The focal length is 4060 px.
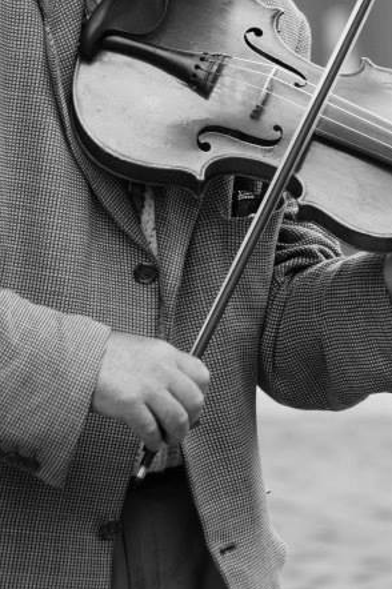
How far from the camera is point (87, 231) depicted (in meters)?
4.53

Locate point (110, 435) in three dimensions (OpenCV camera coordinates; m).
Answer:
(-0.10, 0.16, 4.53)

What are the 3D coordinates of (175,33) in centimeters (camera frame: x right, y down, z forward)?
(-2, -30, 460)

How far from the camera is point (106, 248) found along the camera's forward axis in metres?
4.55

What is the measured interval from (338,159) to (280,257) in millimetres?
383

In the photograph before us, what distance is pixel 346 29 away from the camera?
4399 millimetres

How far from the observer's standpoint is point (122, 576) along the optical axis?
15.2 feet

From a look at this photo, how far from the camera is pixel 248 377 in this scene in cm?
482

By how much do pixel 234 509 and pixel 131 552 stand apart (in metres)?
0.13

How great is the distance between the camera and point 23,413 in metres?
4.24

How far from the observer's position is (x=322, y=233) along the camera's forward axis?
5039mm

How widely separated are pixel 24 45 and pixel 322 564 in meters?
6.04

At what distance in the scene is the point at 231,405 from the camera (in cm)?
475

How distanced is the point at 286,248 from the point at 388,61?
1448 centimetres

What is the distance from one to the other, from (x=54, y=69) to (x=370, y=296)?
1.48 feet

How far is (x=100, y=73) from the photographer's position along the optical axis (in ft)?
14.9

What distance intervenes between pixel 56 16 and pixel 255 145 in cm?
27

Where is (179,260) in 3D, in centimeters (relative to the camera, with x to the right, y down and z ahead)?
(-2, -4, 460)
